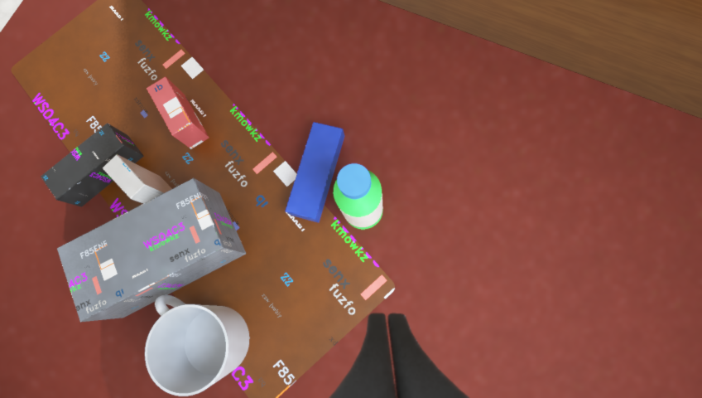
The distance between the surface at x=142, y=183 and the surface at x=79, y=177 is 12 cm.
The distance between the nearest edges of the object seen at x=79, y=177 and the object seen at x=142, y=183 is 4 cm.
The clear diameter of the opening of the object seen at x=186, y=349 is 8 cm.
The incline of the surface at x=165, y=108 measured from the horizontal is 0 deg.
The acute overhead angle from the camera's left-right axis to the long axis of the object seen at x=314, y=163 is 74 deg.
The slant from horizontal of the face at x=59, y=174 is 0 deg.
